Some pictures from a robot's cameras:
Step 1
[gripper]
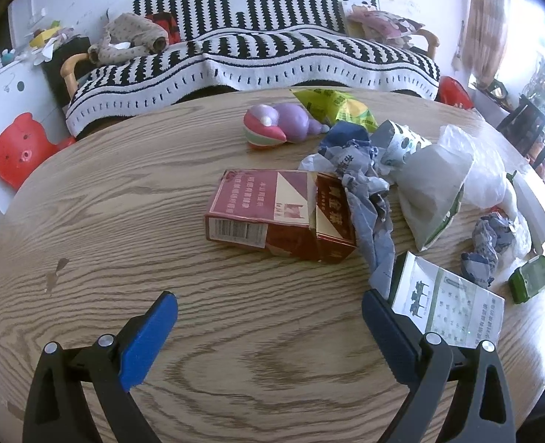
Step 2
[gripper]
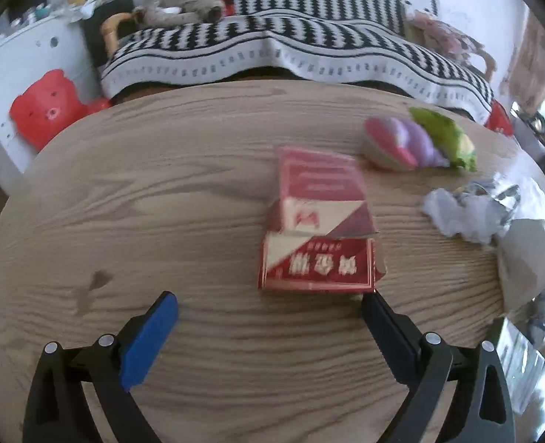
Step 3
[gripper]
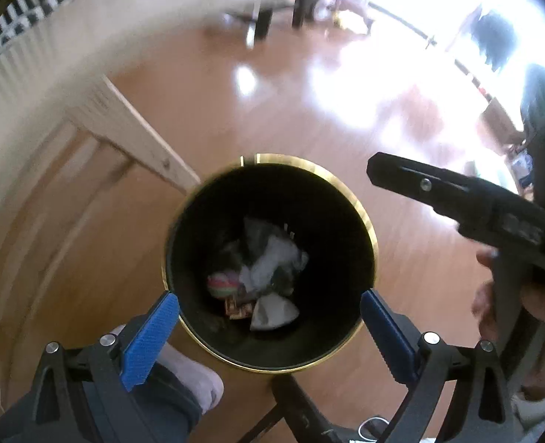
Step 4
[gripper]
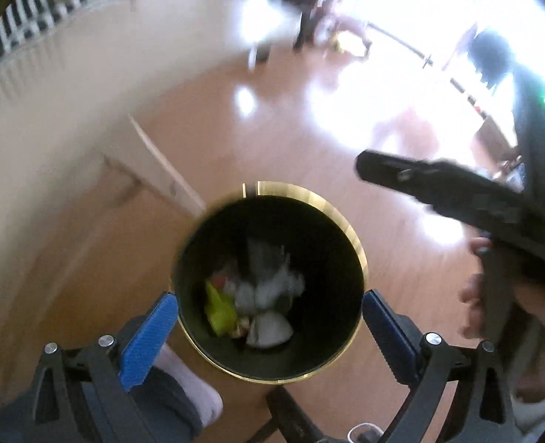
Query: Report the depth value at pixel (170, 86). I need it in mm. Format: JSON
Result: {"estimate_mm": 483}
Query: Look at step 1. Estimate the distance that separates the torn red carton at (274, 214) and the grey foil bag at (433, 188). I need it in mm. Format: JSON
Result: {"estimate_mm": 106}
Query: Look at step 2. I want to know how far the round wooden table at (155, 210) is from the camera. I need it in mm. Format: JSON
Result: {"estimate_mm": 151}
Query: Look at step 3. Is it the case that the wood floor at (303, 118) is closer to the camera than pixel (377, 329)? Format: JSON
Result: {"estimate": false}
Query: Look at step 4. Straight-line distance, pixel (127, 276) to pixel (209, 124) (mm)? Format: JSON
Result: {"estimate_mm": 339}
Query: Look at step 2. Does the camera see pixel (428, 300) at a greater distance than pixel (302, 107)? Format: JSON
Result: {"estimate": false}
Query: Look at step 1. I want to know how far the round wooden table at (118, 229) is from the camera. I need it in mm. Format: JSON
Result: {"estimate_mm": 166}
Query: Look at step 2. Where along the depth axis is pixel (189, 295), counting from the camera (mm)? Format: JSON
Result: {"estimate_mm": 118}
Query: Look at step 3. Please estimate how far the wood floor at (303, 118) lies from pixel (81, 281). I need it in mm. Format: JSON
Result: {"estimate_mm": 489}
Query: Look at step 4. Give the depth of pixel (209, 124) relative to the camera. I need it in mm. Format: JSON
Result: {"estimate_mm": 443}
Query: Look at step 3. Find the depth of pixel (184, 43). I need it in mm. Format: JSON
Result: {"estimate_mm": 471}
